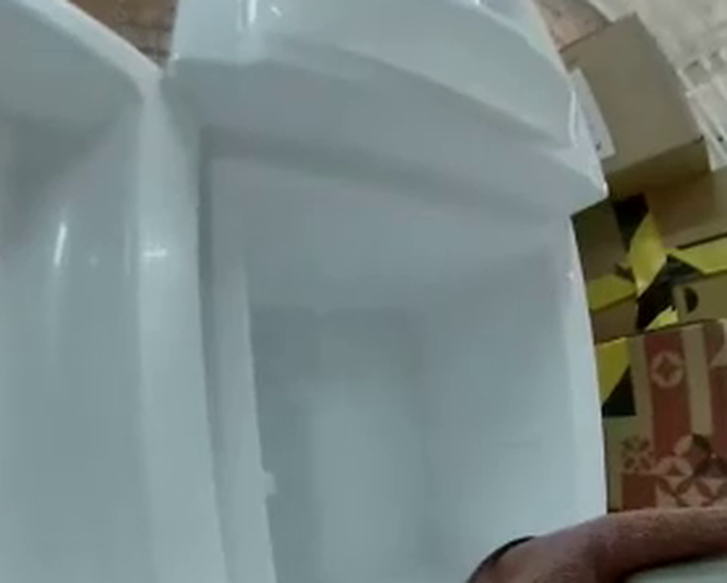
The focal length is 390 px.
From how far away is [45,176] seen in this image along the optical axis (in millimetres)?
117

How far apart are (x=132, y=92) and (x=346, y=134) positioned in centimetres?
9.9

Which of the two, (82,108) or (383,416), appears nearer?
(82,108)

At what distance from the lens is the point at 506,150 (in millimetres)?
237

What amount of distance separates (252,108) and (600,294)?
0.567m

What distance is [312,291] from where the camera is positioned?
33.0 centimetres

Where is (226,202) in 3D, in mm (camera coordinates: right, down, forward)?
(-59, -40, 173)

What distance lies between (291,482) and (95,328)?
0.820 feet

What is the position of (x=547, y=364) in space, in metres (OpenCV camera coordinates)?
(0.141, 0.050, 0.282)

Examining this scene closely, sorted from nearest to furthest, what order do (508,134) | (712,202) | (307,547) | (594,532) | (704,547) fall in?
(704,547) → (594,532) → (508,134) → (307,547) → (712,202)

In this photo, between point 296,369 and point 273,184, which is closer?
point 273,184

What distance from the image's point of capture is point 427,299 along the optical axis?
0.377m

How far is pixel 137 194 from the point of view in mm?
126

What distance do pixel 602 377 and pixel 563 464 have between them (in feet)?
0.631

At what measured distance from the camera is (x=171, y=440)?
0.110m

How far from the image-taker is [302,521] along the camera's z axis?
297mm

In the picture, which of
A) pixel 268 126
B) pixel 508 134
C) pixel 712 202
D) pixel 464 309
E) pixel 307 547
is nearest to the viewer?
pixel 268 126

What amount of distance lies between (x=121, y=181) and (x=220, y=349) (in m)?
0.069

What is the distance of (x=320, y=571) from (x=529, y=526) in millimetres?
191

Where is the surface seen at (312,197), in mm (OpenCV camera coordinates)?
(-26, -49, 210)

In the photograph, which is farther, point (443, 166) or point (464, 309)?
point (464, 309)

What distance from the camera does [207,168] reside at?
171 mm

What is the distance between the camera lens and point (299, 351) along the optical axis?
348mm
